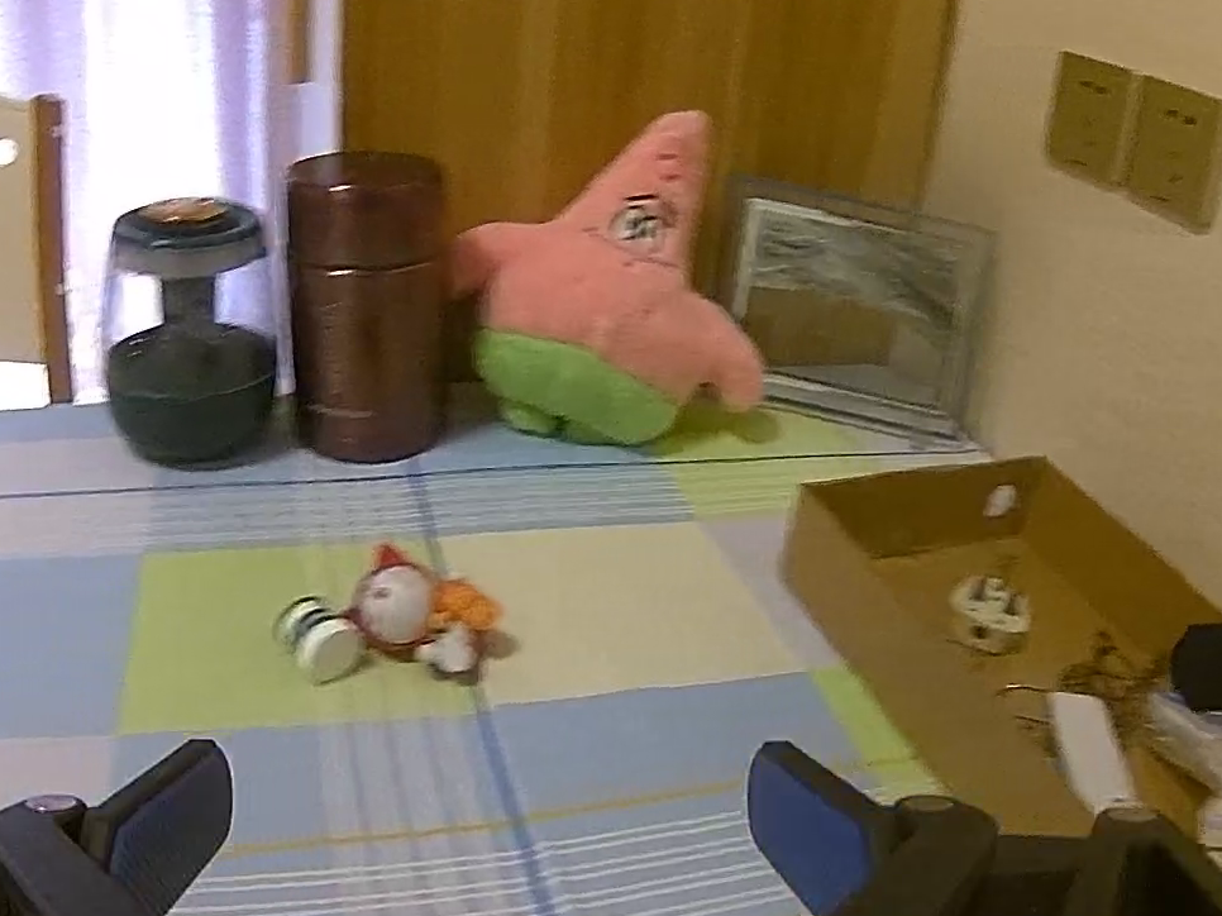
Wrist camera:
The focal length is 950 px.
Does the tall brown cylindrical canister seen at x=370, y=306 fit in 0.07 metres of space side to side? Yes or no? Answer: No
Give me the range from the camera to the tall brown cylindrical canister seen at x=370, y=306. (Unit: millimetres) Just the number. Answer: 585
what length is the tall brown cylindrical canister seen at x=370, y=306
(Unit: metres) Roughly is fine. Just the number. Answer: 0.21
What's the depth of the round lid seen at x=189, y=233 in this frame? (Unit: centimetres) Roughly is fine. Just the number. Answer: 55
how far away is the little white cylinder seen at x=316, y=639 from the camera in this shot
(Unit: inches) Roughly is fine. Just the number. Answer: 18
